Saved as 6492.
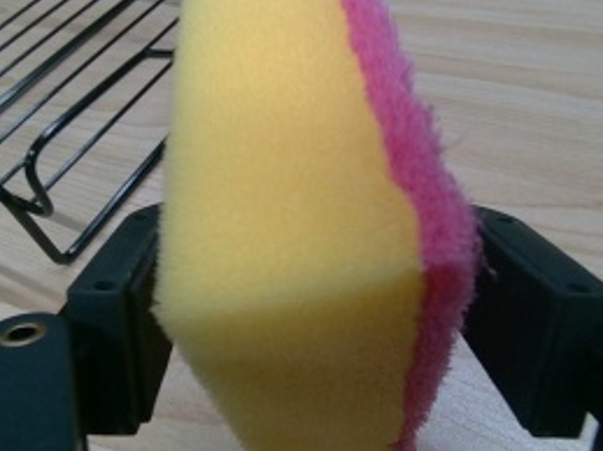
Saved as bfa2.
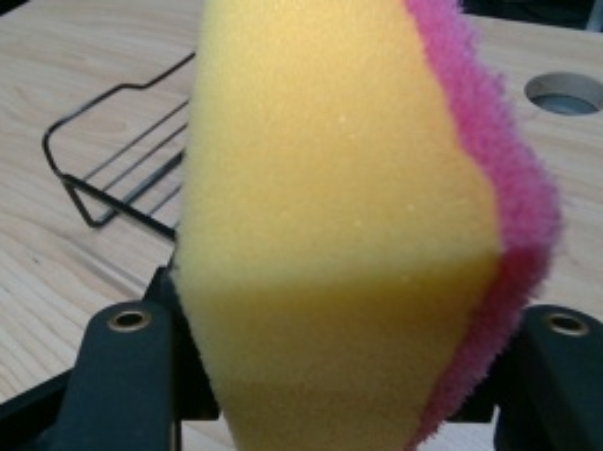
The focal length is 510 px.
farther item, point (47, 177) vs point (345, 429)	point (47, 177)
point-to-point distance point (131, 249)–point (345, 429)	239 mm
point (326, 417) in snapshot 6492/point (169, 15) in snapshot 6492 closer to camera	point (326, 417) in snapshot 6492
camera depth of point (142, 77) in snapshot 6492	258 mm
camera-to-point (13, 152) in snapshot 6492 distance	233 mm
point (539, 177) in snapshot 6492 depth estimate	188 mm
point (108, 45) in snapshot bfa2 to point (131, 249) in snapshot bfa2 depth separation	176 mm
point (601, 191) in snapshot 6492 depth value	182 mm
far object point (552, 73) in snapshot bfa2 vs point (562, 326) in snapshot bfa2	point (552, 73) in snapshot bfa2
